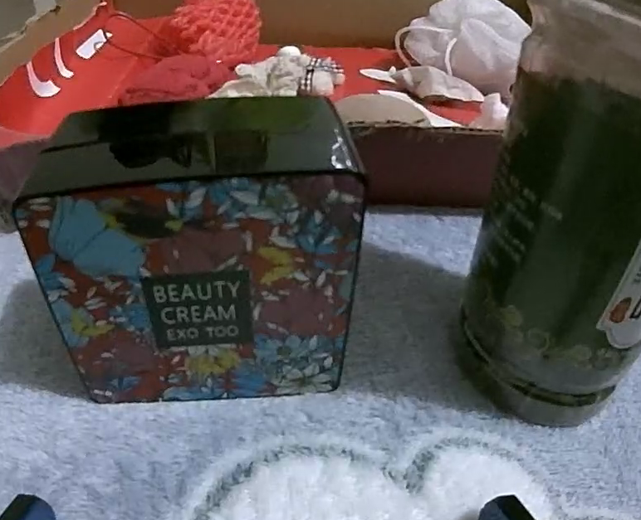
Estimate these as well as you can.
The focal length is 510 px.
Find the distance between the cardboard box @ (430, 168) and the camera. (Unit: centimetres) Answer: 18.4 centimeters.
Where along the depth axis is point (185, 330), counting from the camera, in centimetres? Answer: 10.7 centimeters.
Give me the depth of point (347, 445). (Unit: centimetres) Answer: 11.6 centimeters.
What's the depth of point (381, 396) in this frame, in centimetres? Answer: 12.8 centimeters.
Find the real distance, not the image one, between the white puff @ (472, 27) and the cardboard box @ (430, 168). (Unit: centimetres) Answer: 19.7 centimeters.
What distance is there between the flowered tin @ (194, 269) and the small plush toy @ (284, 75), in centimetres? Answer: 20.8 centimeters.
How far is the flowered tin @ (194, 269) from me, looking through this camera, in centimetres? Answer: 9.8 centimeters.
